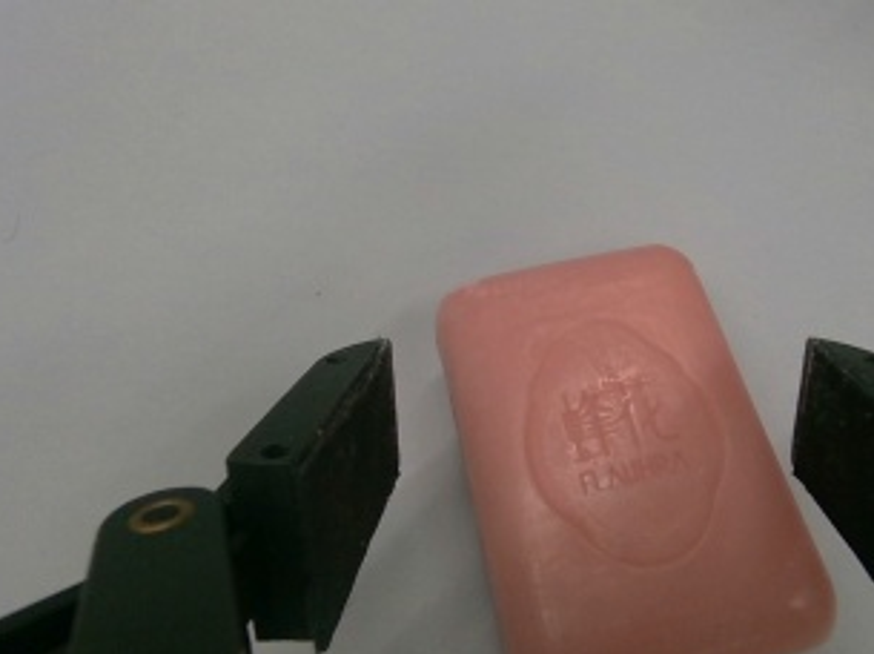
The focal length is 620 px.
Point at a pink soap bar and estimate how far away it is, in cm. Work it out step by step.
Pixel: (657, 575)
Endpoints: (477, 506), (765, 443)
Apparent size = √((765 - 477)² + (506 - 443)²) = 295 px
True size ≈ 5.0 cm
Depth = focal length · true size / apparent size = 620 · 5.0 / 295 = 10.5 cm
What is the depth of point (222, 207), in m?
0.16
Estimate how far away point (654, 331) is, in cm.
11.4
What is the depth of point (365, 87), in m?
0.18
